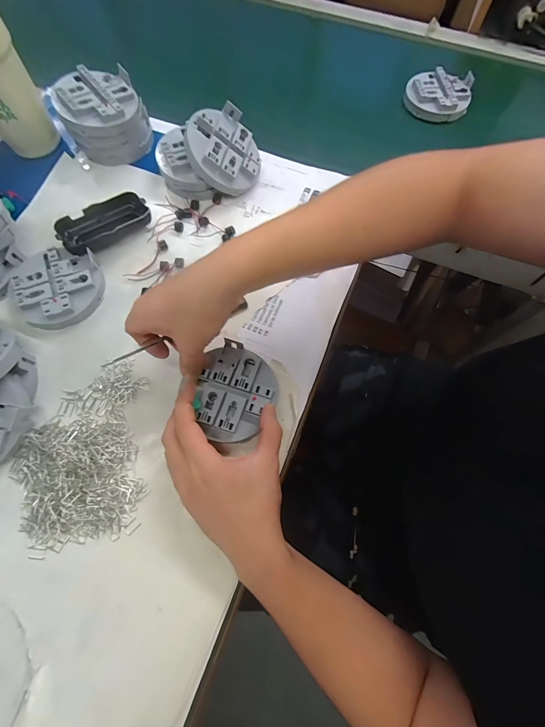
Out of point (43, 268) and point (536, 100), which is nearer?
point (43, 268)

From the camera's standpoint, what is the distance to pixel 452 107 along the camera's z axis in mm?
493

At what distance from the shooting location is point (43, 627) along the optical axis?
0.274 meters

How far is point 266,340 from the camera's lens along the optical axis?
1.217 feet

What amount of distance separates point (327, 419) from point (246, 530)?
0.261 metres

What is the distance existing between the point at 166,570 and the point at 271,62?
106.4 centimetres

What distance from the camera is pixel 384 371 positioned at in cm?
50.2

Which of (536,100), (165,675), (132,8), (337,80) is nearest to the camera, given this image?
(165,675)

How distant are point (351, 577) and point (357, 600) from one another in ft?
0.355

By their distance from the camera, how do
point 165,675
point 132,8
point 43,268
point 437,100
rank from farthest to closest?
point 132,8 → point 437,100 → point 43,268 → point 165,675

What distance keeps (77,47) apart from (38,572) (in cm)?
141.0

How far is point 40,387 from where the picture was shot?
1.140 feet

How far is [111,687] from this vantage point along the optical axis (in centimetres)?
25.7

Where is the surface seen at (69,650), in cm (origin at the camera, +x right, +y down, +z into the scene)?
(-17.3, 24.4, 26.6)

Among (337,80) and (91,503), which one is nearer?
(91,503)

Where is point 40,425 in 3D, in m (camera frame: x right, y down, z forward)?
(-0.243, 0.065, 0.329)

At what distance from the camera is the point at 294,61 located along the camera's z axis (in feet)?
2.438

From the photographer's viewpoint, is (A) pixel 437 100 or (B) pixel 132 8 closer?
(A) pixel 437 100

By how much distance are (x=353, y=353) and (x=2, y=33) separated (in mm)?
614

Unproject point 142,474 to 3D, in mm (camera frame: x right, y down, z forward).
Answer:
(-133, 113, 321)

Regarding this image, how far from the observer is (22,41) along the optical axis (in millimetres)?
952

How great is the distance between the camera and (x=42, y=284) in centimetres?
36.7

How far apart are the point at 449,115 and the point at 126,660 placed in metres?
0.798
